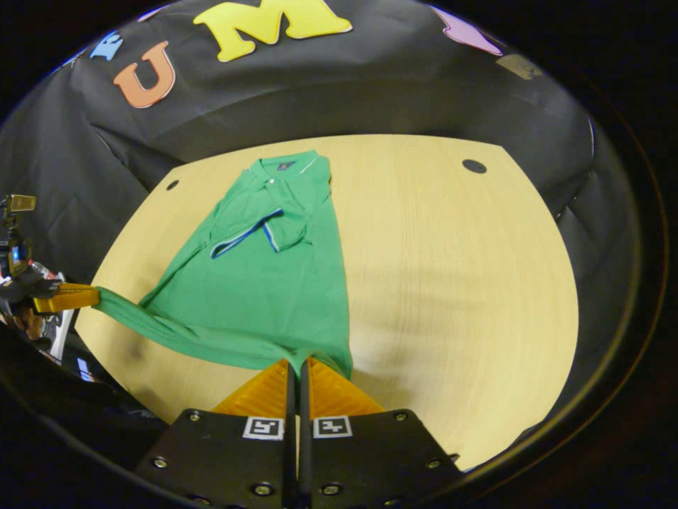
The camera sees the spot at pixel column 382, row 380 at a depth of 211 millimetres.
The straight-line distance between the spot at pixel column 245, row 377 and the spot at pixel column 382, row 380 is 165 millimetres.
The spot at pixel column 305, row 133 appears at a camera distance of 560 millimetres.
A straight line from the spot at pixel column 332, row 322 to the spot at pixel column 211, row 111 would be 723 millimetres long.
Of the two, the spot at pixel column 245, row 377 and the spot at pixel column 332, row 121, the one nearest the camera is the spot at pixel column 245, row 377.
